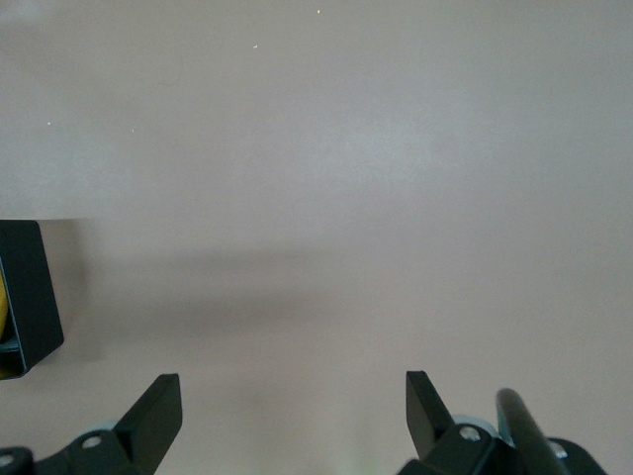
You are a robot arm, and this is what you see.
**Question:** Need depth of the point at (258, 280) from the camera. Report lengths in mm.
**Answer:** 643

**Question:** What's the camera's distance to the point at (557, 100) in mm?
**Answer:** 597

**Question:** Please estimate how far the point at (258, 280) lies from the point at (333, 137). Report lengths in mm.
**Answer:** 265

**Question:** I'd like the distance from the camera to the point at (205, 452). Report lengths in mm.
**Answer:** 688

